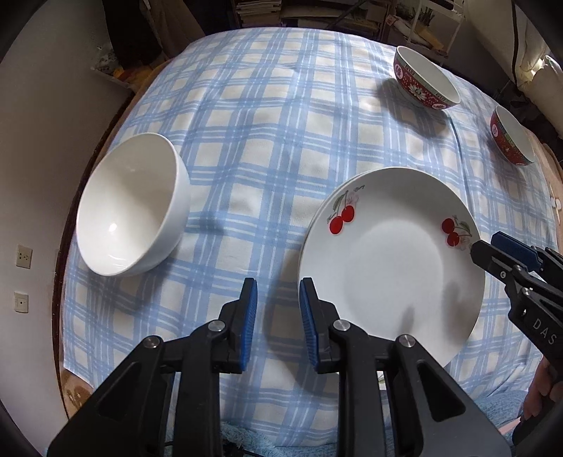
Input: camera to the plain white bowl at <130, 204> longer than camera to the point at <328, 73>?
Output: no
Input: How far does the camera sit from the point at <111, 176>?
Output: roughly 17.6 cm
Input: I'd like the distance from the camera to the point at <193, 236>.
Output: roughly 19.4 cm
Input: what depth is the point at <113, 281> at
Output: roughly 18.6 cm
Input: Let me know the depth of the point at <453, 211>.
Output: roughly 15.4 cm
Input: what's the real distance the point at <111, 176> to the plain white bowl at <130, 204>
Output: roughly 3.8 cm
